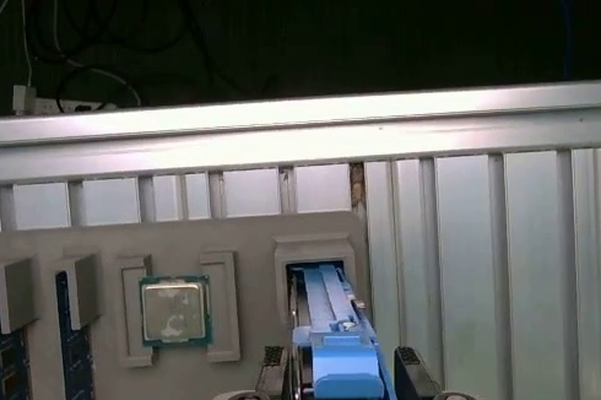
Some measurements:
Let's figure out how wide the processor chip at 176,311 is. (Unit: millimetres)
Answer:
36 millimetres.
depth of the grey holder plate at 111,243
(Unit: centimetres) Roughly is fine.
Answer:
26 centimetres.
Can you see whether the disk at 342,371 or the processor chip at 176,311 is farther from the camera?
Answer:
The processor chip.
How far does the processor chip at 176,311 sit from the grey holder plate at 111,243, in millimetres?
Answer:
53 millimetres.
